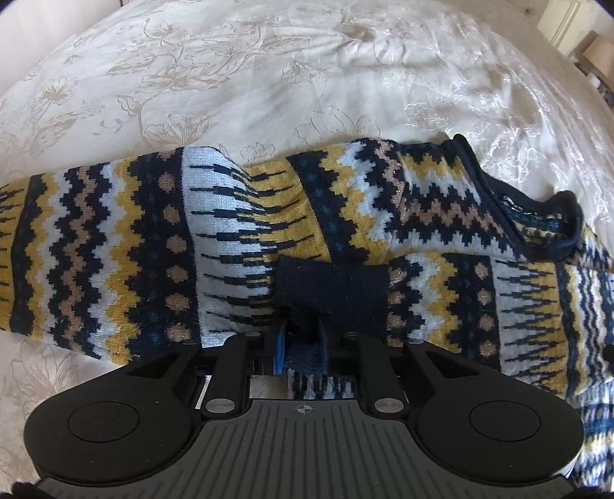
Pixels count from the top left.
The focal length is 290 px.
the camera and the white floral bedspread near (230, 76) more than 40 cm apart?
no

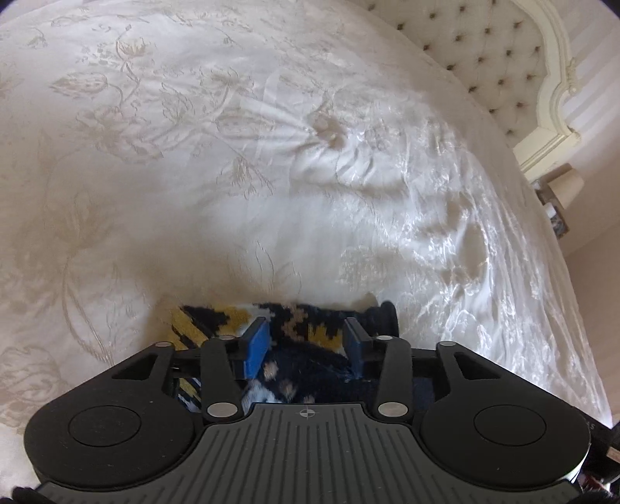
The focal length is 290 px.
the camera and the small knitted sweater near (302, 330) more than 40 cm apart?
no

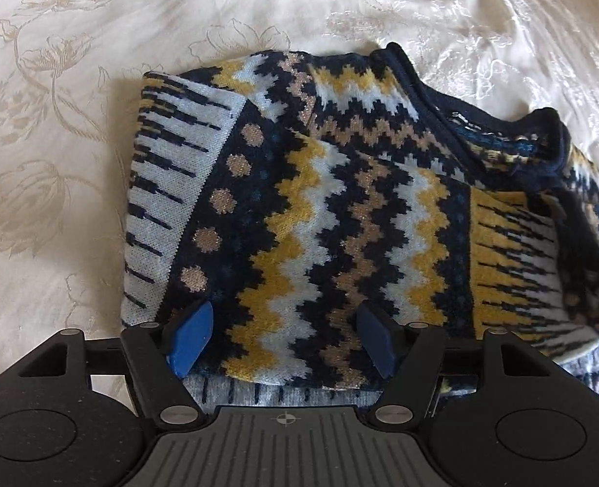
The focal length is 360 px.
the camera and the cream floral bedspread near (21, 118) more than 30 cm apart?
no

